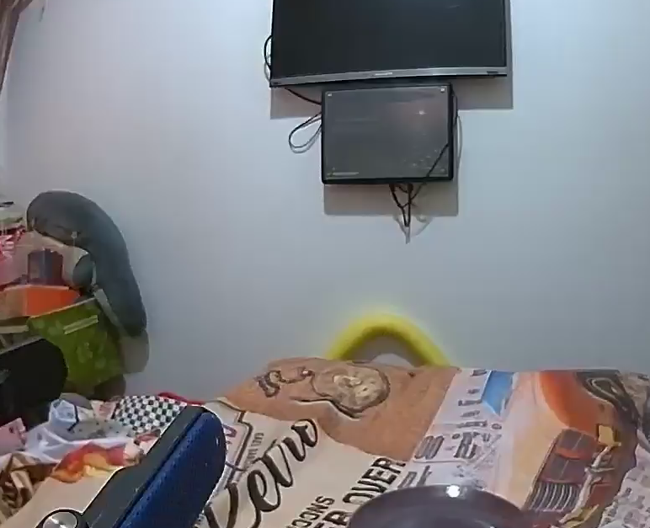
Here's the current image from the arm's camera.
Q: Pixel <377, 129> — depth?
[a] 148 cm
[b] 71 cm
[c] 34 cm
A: [a]
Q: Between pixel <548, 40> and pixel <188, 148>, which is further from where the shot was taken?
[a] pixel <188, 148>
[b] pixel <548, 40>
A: [a]
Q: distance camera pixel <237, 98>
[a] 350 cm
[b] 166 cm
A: [b]
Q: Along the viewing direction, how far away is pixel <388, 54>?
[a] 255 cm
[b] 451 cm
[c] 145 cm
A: [c]
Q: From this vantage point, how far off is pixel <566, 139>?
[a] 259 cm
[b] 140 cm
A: [b]
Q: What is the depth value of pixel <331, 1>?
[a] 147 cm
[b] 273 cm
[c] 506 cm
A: [a]
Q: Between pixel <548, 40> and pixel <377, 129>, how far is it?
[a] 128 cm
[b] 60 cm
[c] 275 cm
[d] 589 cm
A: [b]
